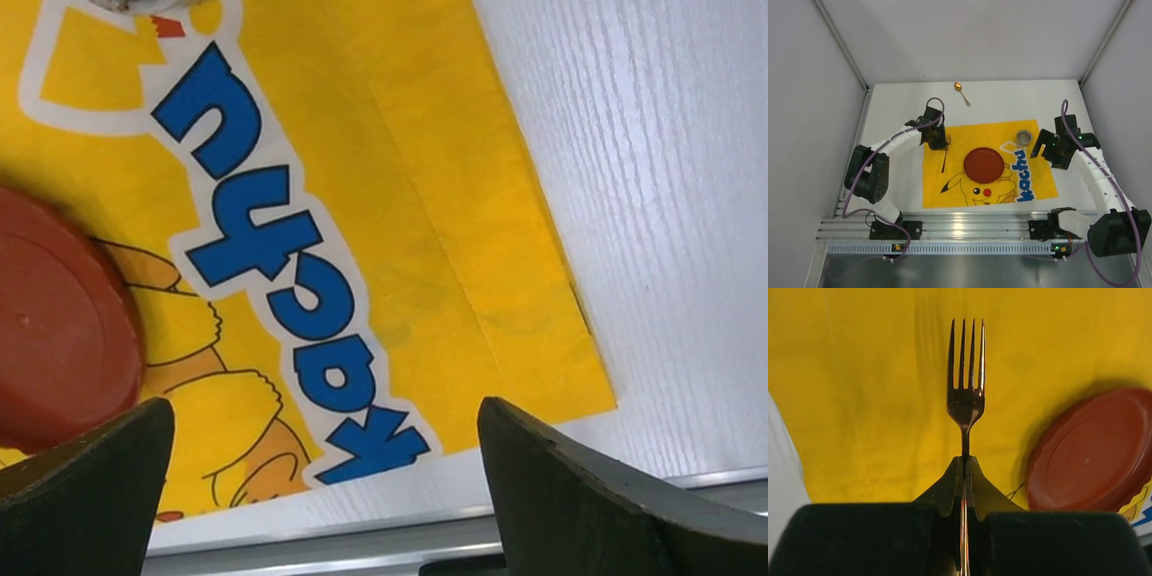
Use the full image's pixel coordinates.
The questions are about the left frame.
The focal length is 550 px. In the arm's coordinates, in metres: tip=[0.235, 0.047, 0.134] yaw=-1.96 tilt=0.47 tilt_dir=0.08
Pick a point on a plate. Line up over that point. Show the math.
Plate: at (9, 311)
Where the gripper would land: (385, 262)
Gap right in the picture ≈ -0.216 m
Gap up in the picture ≈ -0.048 m
Picture right, in the arm's axes = (cos(yaw), sin(yaw)) = (cos(-1.96), sin(-1.96)) = (-0.379, -0.925)
Picture up, in the arm's axes = (-sin(yaw), cos(yaw)) = (0.925, -0.379)
Move = gap right * picture right + gap up * picture up = -0.216 * (-0.379, -0.925) + (-0.048) * (0.925, -0.379) = (0.037, 0.218) m
Goal = tip + move = (0.235, 0.047) + (0.037, 0.218) = (0.272, 0.265) m
Length of the move = sqrt(0.037^2 + 0.218^2) = 0.221 m
Lined up before moving (within 0.02 m)? 0.221 >= 0.02, so no
